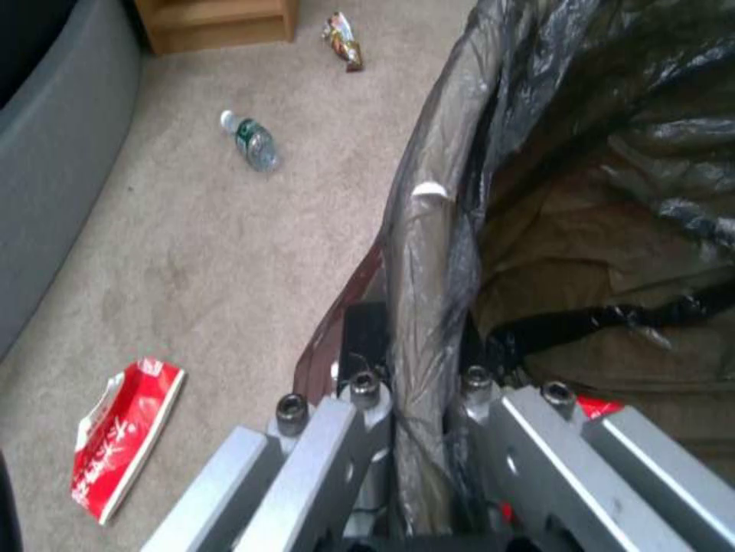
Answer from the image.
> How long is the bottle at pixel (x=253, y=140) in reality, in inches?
I'd say 5.6 in.
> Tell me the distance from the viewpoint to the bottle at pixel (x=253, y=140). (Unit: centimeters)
I'd say 72.5 cm.
